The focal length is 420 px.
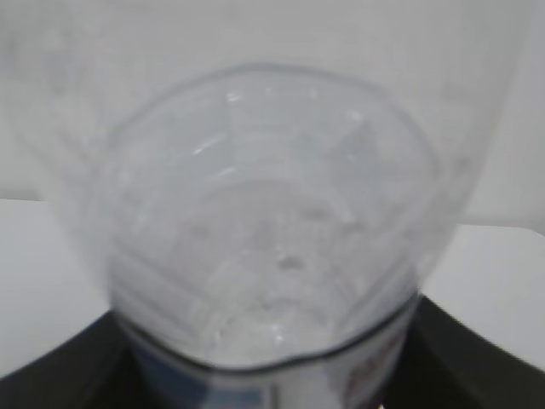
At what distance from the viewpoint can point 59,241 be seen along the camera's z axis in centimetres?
44.5

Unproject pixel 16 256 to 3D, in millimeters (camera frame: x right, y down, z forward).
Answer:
(-261, 68, 427)

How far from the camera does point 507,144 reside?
414 millimetres

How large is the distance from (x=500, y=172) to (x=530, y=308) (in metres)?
0.139

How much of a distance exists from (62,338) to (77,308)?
1.23 inches

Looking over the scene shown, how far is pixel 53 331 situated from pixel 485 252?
411 millimetres

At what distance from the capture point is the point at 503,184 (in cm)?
44.2

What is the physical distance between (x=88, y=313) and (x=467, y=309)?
1.080 feet

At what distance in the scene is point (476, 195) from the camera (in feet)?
1.496

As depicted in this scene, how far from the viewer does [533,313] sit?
36.4 cm

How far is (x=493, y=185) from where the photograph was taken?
445 millimetres

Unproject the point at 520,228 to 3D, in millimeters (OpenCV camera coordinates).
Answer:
(270, 44, 462)

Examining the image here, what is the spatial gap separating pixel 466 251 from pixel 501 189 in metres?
0.079

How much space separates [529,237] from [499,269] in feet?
0.234

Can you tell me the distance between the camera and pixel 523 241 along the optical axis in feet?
1.457

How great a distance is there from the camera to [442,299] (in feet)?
1.237

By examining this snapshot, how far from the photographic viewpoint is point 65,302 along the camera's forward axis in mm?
377

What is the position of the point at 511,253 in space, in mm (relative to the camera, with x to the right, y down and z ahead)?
(241, 66, 429)
